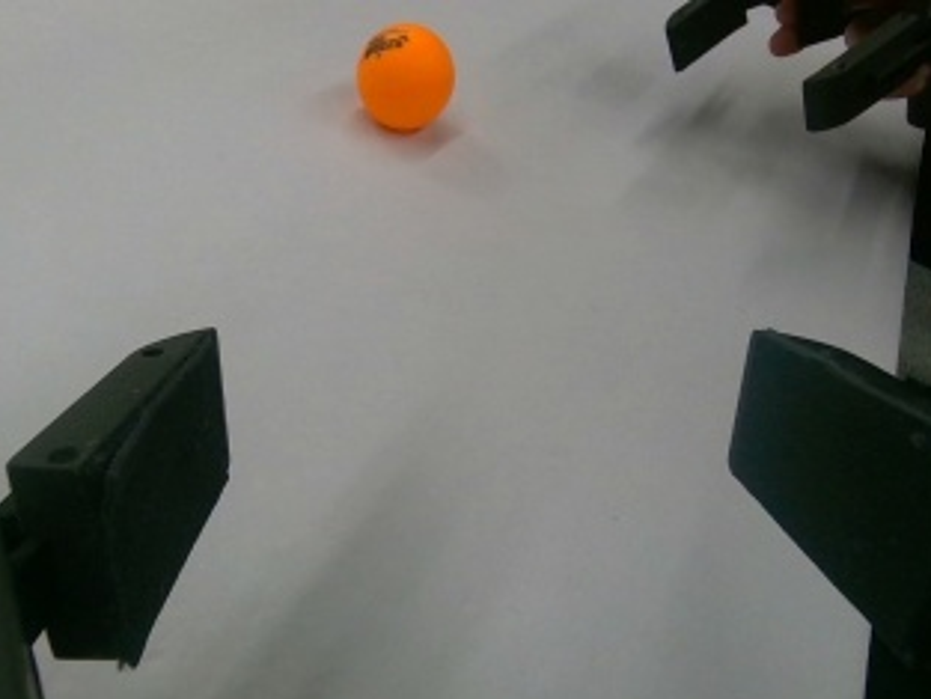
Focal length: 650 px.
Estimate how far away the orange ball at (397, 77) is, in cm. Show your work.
Physical span ≈ 3.7 cm
Edge pixels: (358, 77), (453, 77)
Span in the image = 453 − 358 = 95 px
Distance = focal length × physical span ÷ span in the image = 650 × 3.7 ÷ 95 = 25.3 cm
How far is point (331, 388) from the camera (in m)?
0.185
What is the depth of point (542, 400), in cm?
19.7
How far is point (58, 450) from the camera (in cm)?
6.8
